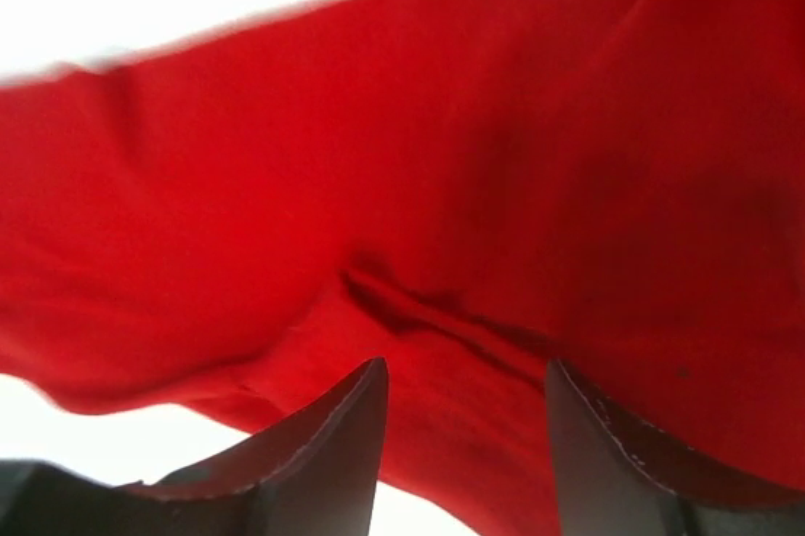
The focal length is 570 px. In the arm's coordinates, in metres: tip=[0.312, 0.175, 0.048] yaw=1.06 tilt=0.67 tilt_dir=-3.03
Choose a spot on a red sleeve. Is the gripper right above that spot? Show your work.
Red sleeve: pixel (644, 169)
Where the gripper would land: (490, 350)
Error right in the image ≈ 0.038 m
Error up in the image ≈ 0.053 m
Image right, in the arm's axes = (cos(yaw), sin(yaw)) = (cos(1.06), sin(1.06)) = (0.489, 0.872)
Image up, in the arm's axes = (-sin(yaw), cos(yaw)) = (-0.872, 0.489)
Move = error right × image right + error up × image up = 0.038 × (0.489, 0.872) + 0.053 × (-0.872, 0.489) = (-0.028, 0.059) m
New position = tip + move = (0.312, 0.175) + (-0.028, 0.059) = (0.284, 0.234) m
Distance to move = √((-0.028)² + 0.059²) = 0.065 m
Lined up (within 0.02 m)? 0.065 ≥ 0.02, so no
